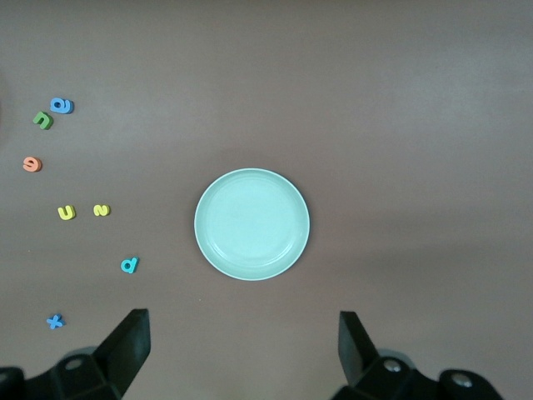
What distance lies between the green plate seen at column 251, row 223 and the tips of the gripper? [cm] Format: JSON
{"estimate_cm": 41.1}
